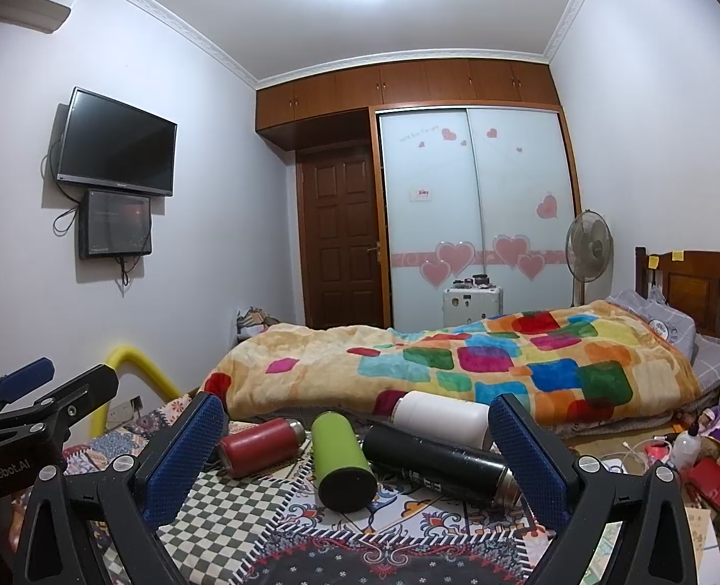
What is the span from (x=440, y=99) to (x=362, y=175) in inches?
41.86

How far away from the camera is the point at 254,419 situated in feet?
2.488

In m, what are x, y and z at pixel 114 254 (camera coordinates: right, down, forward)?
(-1.043, -0.177, 1.045)

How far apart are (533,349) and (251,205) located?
222.2 centimetres

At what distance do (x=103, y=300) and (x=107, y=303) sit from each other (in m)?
0.028

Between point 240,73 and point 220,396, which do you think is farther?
point 240,73

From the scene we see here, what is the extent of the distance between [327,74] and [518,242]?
2012 mm

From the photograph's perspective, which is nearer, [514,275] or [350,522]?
[350,522]

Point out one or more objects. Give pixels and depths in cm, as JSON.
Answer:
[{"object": "patchwork cloth", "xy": [312, 572], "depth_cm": 19.4}, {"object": "green cup", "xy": [341, 459], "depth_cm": 30.4}]

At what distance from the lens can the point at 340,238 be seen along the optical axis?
295.6cm

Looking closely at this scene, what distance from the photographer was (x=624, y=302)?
39.09 inches

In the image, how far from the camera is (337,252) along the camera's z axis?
297.5 centimetres

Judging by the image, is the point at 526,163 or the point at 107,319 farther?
the point at 526,163

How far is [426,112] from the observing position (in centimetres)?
209.7

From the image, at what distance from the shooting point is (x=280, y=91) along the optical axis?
2.271 m

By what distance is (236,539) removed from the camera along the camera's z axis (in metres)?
0.231

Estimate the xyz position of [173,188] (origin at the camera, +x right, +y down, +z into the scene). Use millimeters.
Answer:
(-1037, -597, 1483)

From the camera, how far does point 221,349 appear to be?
1.889 metres
